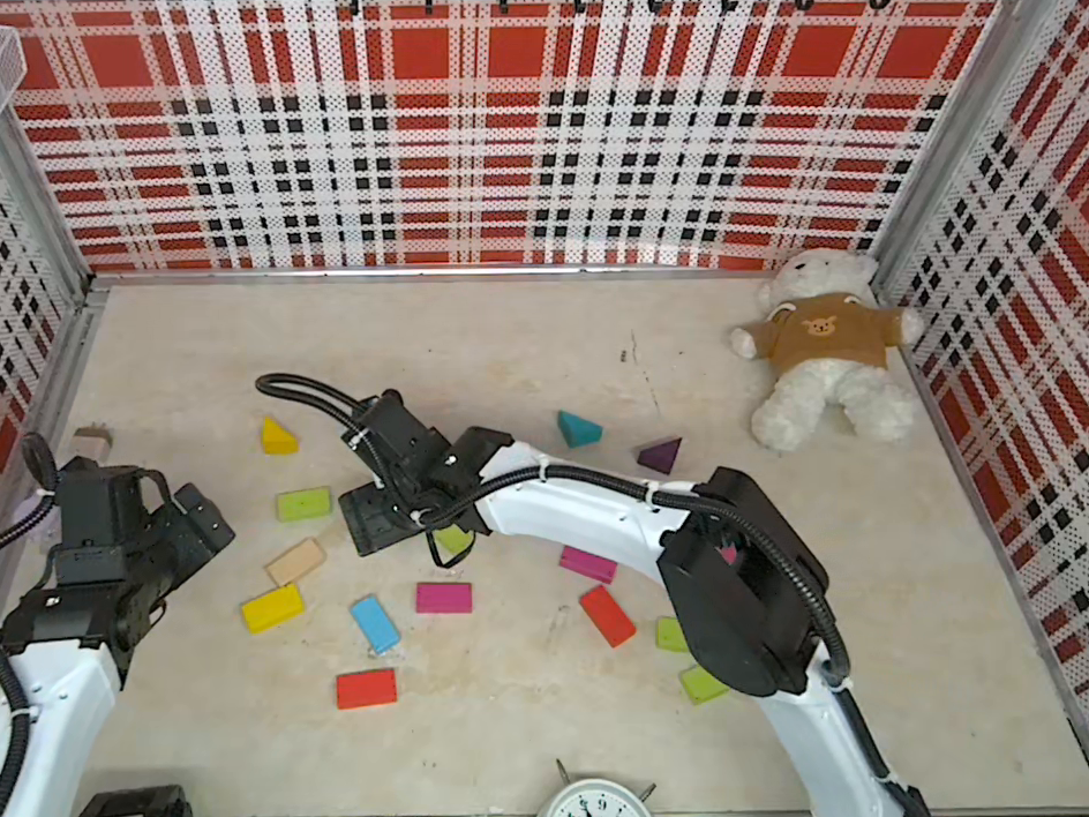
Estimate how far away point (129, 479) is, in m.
0.659
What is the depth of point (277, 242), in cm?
125.8
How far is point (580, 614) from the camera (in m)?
0.913
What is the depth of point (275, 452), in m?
1.053
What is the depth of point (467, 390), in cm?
110.8
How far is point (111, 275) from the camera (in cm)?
128.3
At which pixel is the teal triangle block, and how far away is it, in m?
(579, 432), 1.047 m
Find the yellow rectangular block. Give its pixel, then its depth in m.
(272, 607), 0.914 m
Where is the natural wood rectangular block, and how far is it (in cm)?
(297, 562), 94.7 cm
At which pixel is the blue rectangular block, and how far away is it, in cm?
(378, 628), 90.3 cm
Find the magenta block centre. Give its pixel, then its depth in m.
(429, 598), 0.919 m
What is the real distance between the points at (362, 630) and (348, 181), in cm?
60.0
